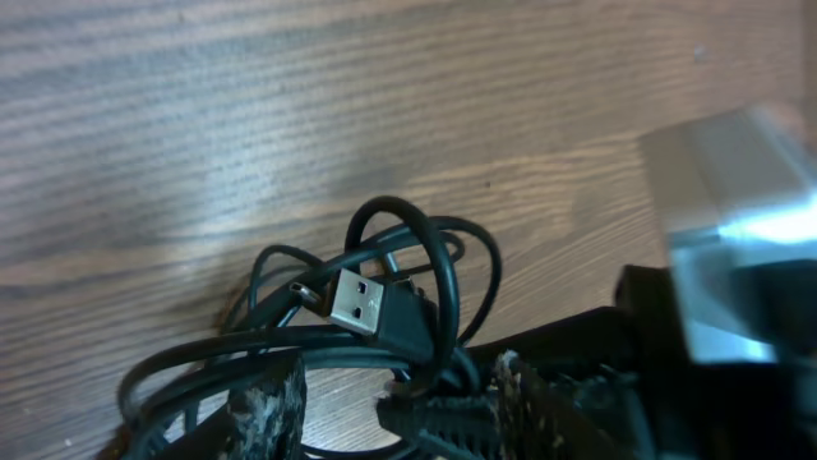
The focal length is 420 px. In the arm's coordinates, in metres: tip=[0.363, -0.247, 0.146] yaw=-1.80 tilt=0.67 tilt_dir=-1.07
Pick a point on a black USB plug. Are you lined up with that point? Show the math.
Black USB plug: pixel (381, 311)
Where the gripper would land, going straight down: (344, 337)
Gap right in the image ≈ 0.008 m
Gap up in the image ≈ 0.009 m
Image right, in the arm's axes = (cos(yaw), sin(yaw)) = (cos(-1.80), sin(-1.80)) = (-0.227, -0.974)
Image up, in the arm's axes = (-sin(yaw), cos(yaw)) = (0.974, -0.227)
Move = gap right · image right + gap up · image up = 0.008 · (-0.227, -0.974) + 0.009 · (0.974, -0.227) = (0.007, -0.010) m
New position = tip + move = (0.363, -0.247) + (0.007, -0.010) = (0.370, -0.257) m
Length of the move = √(0.007² + (-0.010)²) = 0.012 m
Lined up (within 0.02 m)? 0.012 < 0.02, so yes
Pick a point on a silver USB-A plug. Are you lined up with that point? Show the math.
Silver USB-A plug: pixel (355, 300)
Where the gripper would land, going straight down: (344, 337)
Gap right in the image ≈ 0.001 m
Gap up in the image ≈ 0.013 m
Image right, in the arm's axes = (cos(yaw), sin(yaw)) = (cos(-1.80), sin(-1.80)) = (-0.227, -0.974)
Image up, in the arm's axes = (-sin(yaw), cos(yaw)) = (0.974, -0.227)
Move = gap right · image right + gap up · image up = 0.001 · (-0.227, -0.974) + 0.013 · (0.974, -0.227) = (0.012, -0.004) m
New position = tip + move = (0.363, -0.247) + (0.012, -0.004) = (0.375, -0.251) m
Length of the move = √(0.012² + (-0.004)²) = 0.013 m
Lined up (within 0.02 m)? 0.013 < 0.02, so yes
